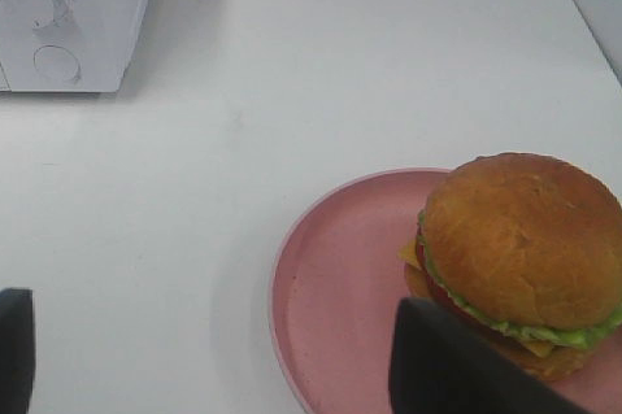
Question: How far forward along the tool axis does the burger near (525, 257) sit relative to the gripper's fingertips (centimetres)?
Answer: Approx. 15.3 cm

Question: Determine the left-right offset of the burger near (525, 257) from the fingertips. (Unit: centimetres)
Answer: 13.8 cm to the right

